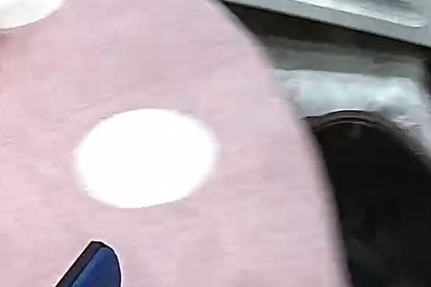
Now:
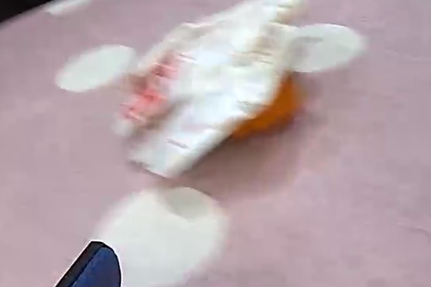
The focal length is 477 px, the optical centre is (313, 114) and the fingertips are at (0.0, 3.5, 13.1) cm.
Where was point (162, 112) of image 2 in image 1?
out of view
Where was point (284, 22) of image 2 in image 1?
out of view
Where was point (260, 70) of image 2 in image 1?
out of view
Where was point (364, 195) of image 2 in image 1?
[3, 137]
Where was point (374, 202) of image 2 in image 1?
[9, 144]
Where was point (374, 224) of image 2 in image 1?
[0, 164]
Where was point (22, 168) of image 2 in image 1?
out of view
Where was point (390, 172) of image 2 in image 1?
[33, 118]
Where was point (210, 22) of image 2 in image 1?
out of view
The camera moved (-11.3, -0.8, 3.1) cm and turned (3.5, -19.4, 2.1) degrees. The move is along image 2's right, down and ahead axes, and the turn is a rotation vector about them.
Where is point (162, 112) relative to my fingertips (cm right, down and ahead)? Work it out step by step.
Match in image 1: out of view, so can't triangulate
Depth by eye ~ 22.7 cm
Right of the camera ~ -7.4 cm
Down from the camera ~ -0.1 cm
From the fingertips = (right, down, depth) - fingertips = (-7.4, -0.1, 22.7) - (0.0, 3.5, 13.1) = (-7.4, -3.6, 9.6) cm
Between the fingers? no
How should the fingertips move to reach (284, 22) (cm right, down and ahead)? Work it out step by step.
Match in image 1: out of view, so can't triangulate
Depth by eye ~ 24.3 cm
Right of the camera = (x - centre x) * depth / focal length = (284 - 313) * 24.3 / 477 = -1.5 cm
Down from the camera = (y - centre y) * depth / focal length = (22 - 114) * 24.3 / 477 = -4.7 cm
From the fingertips = (right, down, depth) - fingertips = (-1.5, -4.7, 24.3) - (0.0, 3.5, 13.1) = (-1.5, -8.2, 11.2) cm
Between the fingers? no
